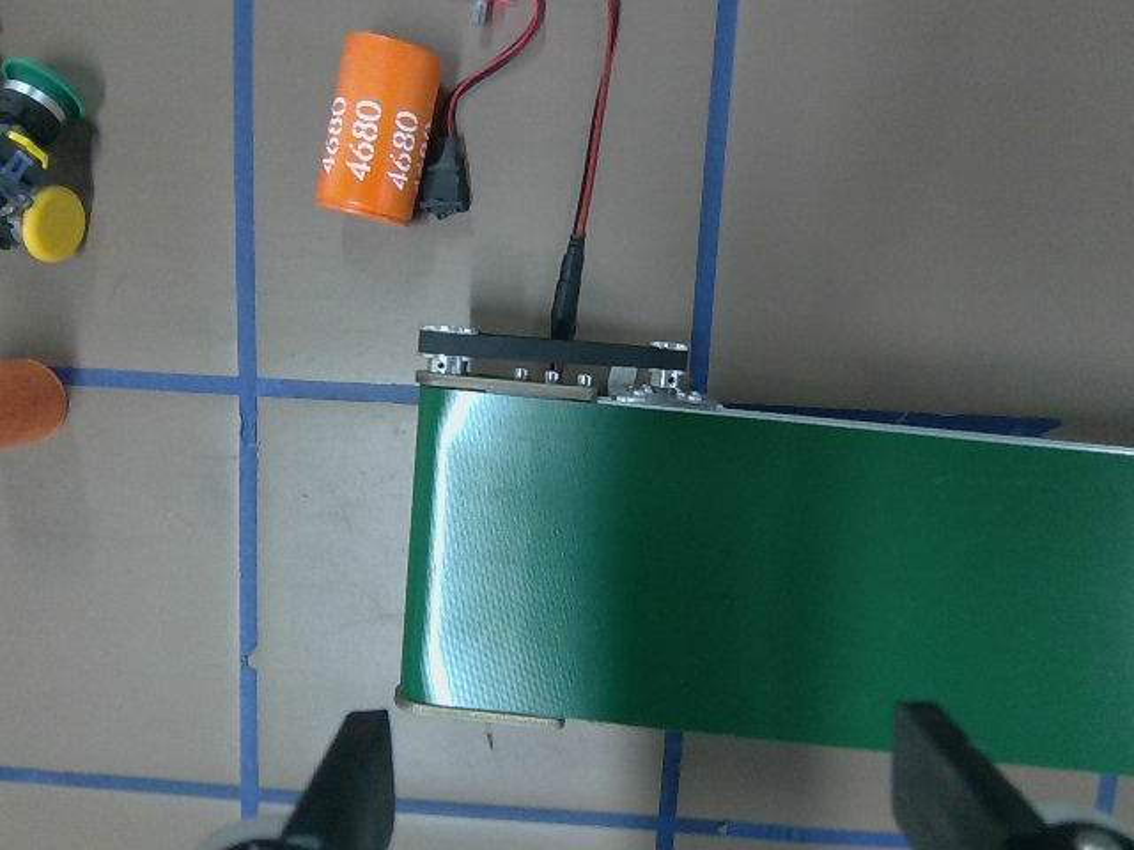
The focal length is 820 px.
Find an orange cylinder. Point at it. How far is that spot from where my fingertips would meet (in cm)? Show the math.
Where the fingertips would meet: at (635, 722), depth: about 16.0 cm
Orange cylinder: at (383, 101), depth: about 37.5 cm
Forward = object depth - fingertip depth = 37.5 - 16.0 = 21.5 cm
Right of the fingertips: about -9.8 cm
Down from the fingertips: about -20.7 cm
Distance = sqrt(forward^2 + right^2 + down^2) = sqrt(21.5^2 + (-9.8)^2 + (-20.7)^2) = 31.4 cm
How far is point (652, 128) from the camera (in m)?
0.400
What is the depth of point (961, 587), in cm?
36.7
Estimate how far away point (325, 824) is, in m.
0.111
